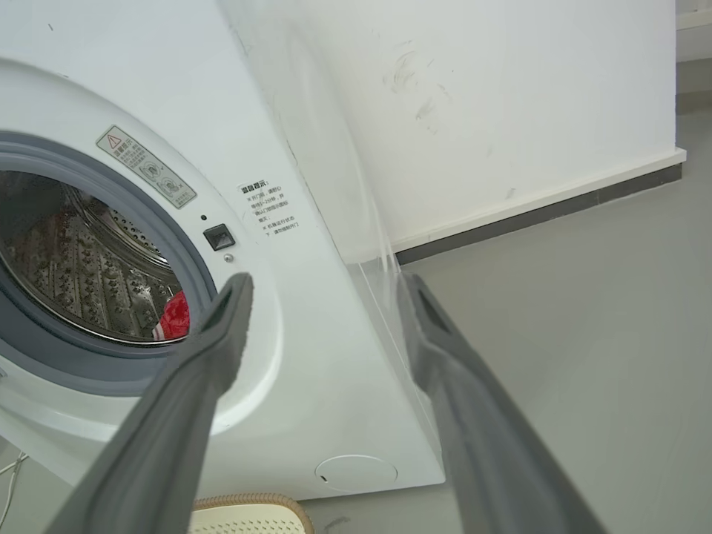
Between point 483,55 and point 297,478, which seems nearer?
point 297,478

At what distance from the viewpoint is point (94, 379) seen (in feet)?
1.449

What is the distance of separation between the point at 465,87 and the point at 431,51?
0.105 m

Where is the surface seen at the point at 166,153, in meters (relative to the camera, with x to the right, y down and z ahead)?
(-0.152, -0.092, 0.275)

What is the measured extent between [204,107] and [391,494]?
58.3 cm

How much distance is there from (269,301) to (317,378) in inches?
4.26

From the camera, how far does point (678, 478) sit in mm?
465

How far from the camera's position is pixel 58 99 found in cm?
24.9

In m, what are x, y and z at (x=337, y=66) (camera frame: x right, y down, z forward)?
(-0.040, -0.431, 0.767)

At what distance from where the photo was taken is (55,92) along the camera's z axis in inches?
9.65

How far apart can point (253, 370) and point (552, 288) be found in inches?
25.31

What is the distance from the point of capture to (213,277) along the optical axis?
1.143ft

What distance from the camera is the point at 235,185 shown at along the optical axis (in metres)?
0.272

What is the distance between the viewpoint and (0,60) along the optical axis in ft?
0.725

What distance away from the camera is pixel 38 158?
0.897 ft

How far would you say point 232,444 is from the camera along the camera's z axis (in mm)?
475

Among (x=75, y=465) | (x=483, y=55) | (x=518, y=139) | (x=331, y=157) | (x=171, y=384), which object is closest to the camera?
(x=171, y=384)

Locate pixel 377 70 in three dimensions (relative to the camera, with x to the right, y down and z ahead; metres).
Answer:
(0.046, -0.421, 0.772)

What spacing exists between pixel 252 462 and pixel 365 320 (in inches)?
12.33

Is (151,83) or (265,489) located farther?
(265,489)

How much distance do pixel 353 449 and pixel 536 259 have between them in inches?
24.58

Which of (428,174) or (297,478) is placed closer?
(297,478)

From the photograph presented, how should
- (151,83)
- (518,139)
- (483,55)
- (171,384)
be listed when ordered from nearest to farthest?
(171,384), (151,83), (483,55), (518,139)
